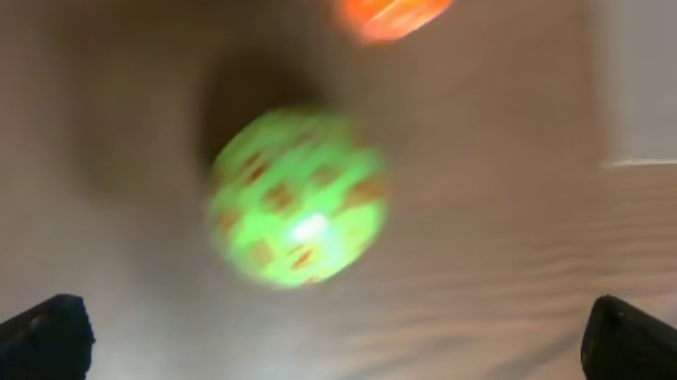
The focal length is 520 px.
To grasp the green ball, the gripper must open about 6 centimetres.
